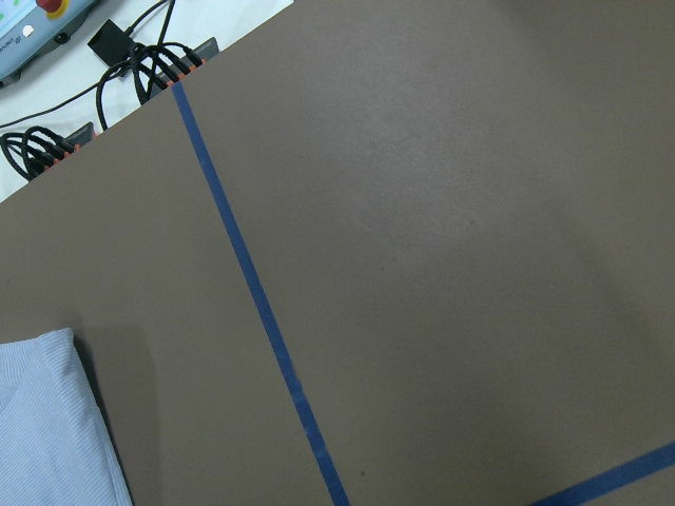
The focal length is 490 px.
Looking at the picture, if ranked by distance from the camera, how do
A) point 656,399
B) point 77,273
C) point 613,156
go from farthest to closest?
point 77,273
point 613,156
point 656,399

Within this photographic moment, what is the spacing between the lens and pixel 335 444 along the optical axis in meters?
0.32

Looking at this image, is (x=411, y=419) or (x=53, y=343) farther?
(x=53, y=343)

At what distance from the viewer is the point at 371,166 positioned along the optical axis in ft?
1.15

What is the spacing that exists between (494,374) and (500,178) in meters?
0.12

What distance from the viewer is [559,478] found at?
0.897 ft

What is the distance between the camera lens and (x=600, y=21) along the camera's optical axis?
322mm

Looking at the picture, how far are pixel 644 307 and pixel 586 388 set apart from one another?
0.188 feet

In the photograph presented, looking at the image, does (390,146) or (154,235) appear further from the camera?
(154,235)

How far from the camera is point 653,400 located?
0.27 m

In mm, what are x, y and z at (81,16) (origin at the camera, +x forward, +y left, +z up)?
(616, 326, 299)

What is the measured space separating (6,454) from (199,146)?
0.29m

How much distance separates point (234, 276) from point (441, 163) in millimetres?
170

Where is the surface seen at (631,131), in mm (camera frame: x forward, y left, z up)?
(302, -181, 75)

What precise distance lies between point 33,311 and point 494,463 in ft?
1.25

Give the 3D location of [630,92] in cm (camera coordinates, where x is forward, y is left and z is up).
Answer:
(30.7, -18.4, 10.1)

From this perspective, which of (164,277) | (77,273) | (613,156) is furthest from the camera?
(77,273)

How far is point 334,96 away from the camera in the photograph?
370mm

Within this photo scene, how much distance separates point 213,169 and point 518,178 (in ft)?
0.75

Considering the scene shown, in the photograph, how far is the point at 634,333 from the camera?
27.8 centimetres

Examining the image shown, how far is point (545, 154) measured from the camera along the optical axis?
0.31 meters

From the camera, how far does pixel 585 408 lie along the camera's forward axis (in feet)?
0.91

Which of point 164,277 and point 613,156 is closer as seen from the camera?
point 613,156
